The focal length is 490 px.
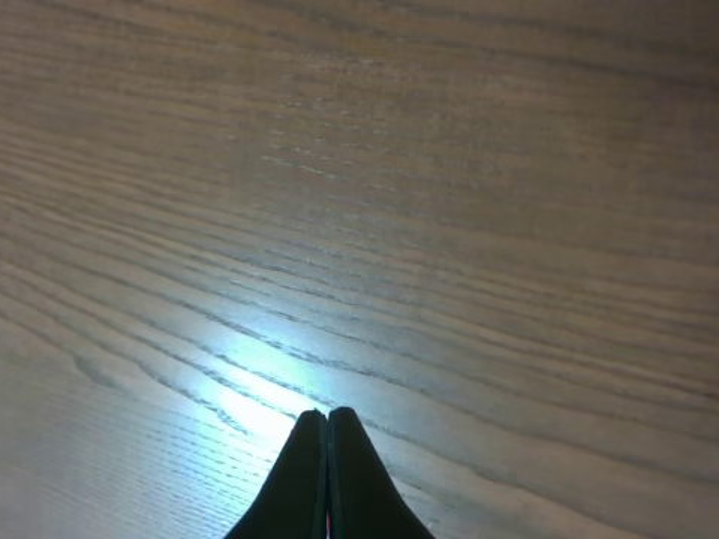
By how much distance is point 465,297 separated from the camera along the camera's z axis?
0.213m

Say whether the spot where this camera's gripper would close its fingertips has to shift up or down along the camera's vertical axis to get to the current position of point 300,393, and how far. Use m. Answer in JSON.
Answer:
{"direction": "down", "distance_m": 0.026}

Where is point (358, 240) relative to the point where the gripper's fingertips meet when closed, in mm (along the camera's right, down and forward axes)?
(7, -48, 124)

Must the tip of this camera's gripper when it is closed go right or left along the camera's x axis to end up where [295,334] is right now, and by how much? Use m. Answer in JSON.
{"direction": "left", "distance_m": 0.023}

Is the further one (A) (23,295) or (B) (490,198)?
(A) (23,295)

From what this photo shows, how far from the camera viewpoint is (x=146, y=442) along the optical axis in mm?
263

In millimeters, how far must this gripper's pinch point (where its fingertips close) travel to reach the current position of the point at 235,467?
182

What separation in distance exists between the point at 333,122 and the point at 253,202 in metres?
0.053

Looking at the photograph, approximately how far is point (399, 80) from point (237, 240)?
103 millimetres

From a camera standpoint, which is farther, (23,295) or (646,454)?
(23,295)

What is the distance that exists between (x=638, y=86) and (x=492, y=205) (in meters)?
0.067

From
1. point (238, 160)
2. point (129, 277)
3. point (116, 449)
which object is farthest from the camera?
point (116, 449)

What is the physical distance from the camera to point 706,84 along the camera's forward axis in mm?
183

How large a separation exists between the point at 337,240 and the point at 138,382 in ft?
0.456

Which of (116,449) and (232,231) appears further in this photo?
(116,449)

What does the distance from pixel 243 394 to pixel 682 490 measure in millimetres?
195

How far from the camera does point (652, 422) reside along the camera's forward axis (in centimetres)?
20.6

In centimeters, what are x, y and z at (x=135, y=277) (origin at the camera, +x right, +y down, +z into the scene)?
(-11.8, 0.4, 24.7)

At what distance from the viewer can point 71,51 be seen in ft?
0.768

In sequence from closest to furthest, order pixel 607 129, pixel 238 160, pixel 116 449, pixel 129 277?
pixel 607 129
pixel 238 160
pixel 129 277
pixel 116 449

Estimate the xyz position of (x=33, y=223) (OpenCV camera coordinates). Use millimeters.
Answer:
(-182, -25, 256)

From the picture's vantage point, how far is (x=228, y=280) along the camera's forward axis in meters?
0.236

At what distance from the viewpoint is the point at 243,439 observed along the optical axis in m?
0.249

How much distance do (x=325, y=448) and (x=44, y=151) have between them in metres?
0.254

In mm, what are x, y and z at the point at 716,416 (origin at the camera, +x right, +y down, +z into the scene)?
(139, 58, 200)

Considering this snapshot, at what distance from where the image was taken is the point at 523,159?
19.9cm

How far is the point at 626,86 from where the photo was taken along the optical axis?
188mm
